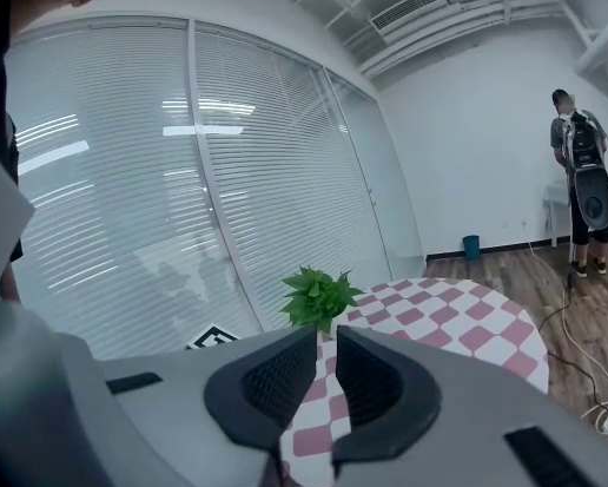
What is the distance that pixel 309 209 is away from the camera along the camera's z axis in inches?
36.67

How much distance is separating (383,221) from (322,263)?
2.763 ft

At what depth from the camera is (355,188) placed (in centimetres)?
123.0

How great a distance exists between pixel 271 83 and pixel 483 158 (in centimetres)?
237.2

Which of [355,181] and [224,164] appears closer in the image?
[224,164]

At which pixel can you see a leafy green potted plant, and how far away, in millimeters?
[318, 296], 457 millimeters

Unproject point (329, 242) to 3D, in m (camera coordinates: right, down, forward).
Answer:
(0.141, -0.007, 0.986)

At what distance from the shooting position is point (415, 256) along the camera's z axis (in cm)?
189.2

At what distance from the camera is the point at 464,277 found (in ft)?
4.80

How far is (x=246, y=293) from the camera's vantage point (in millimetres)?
671

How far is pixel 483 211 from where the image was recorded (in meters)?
1.52

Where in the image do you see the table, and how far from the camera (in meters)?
(473,310), 0.370 meters

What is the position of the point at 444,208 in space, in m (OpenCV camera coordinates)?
(1.825, -0.469, 1.863)

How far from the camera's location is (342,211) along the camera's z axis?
1099 millimetres

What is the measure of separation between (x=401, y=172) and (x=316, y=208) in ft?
5.70

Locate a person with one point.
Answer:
(575, 173)

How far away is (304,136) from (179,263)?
3.032 feet

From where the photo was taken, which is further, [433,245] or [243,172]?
[433,245]

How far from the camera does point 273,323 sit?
0.71m
